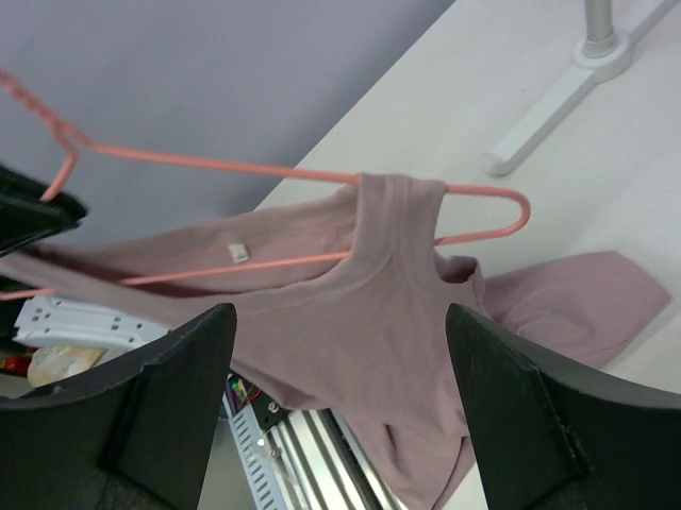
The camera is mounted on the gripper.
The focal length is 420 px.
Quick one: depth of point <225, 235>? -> about 10.7 in
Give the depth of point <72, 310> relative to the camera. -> about 19.4 in
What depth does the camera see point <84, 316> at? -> about 19.3 in
